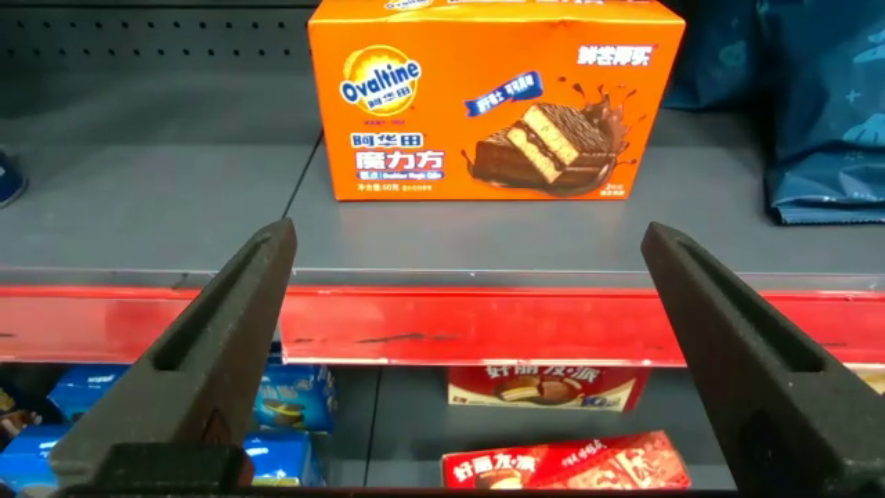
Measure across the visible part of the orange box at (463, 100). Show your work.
Real span ≈ 18.4 cm
Endpoints: (320, 100), (658, 100)
Span in the image = 658 - 320 = 338 px
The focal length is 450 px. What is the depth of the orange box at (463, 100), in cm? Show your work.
Depth = focal length × real span / span in the image = 450 × 18.4 / 338 = 24.5 cm
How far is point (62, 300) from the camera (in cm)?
22.3
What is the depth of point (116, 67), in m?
0.447
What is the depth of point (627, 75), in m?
0.238
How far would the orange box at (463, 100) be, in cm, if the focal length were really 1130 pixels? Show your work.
Depth = focal length × real span / span in the image = 1130 × 18.4 / 338 = 61.5 cm
